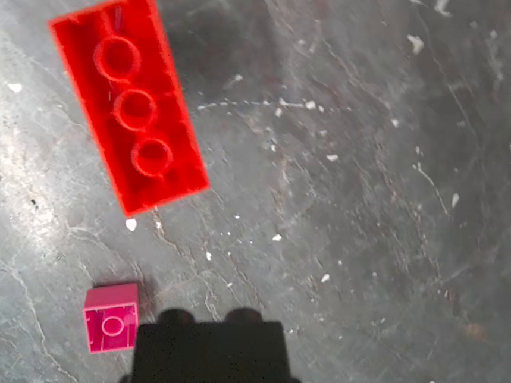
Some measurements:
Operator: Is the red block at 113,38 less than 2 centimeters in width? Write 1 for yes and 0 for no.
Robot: 0
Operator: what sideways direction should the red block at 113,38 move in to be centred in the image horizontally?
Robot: right
